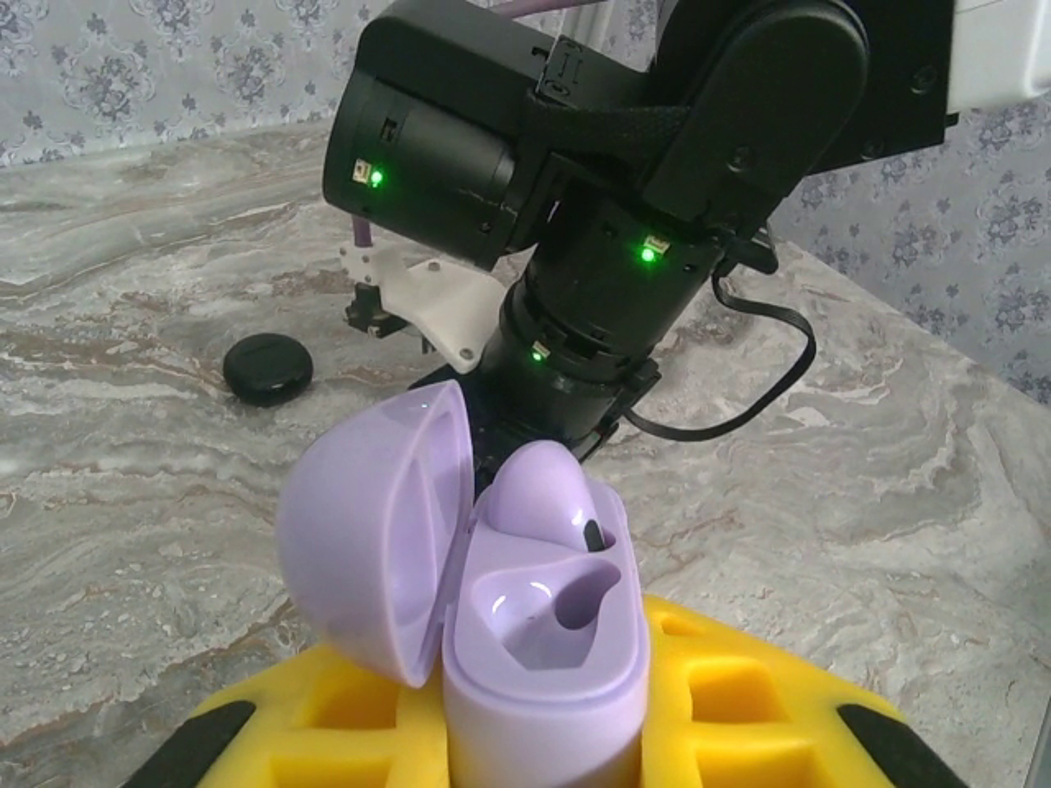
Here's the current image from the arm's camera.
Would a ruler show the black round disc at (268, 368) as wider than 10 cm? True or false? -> false
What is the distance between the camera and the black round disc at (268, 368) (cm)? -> 36.7 cm
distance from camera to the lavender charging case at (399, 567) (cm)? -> 6.1 cm
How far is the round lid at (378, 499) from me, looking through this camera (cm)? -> 5.9 cm
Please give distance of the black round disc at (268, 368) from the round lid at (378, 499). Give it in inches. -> 13.3 in
